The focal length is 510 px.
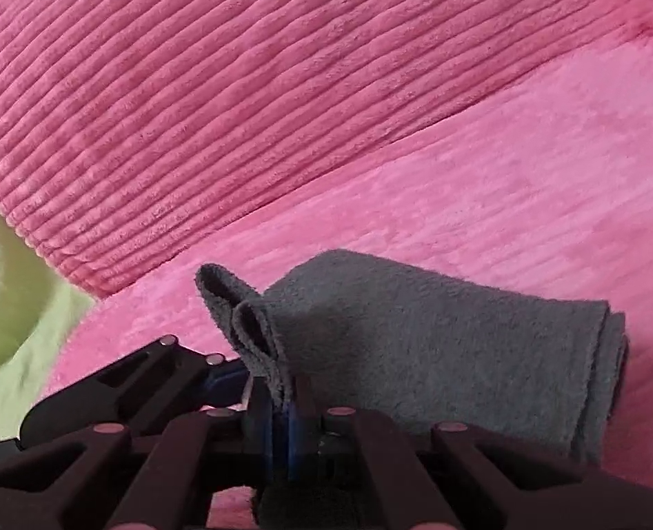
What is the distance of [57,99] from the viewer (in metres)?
0.434

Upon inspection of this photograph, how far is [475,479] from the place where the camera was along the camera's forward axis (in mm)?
71

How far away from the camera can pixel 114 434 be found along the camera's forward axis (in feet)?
0.270

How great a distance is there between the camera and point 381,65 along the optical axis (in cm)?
43.9

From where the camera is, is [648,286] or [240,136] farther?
[240,136]

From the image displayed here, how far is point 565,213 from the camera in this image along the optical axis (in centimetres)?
28.5

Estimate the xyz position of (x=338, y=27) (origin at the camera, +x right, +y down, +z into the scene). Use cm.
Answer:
(1.2, -20.5, 42.2)

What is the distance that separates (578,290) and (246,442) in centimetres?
19.4

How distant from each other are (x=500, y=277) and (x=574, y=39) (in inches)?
12.10

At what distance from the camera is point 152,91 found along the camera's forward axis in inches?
17.31

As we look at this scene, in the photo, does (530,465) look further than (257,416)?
No

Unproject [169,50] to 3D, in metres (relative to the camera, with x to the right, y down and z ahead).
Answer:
(-0.136, -0.191, 0.423)

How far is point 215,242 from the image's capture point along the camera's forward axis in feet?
1.658

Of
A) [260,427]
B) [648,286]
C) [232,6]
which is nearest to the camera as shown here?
[260,427]

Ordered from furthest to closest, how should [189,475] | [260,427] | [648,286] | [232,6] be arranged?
[232,6]
[648,286]
[260,427]
[189,475]

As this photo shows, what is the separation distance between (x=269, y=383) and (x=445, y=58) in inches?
15.76

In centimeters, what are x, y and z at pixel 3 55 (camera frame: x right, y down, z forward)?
(-31.2, -20.7, 41.1)

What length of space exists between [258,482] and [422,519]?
0.146 ft

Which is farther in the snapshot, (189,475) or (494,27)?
(494,27)

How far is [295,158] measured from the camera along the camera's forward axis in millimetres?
477

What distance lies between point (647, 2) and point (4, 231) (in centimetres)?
72.4

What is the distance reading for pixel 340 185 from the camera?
0.468 meters

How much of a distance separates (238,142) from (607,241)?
0.333 meters
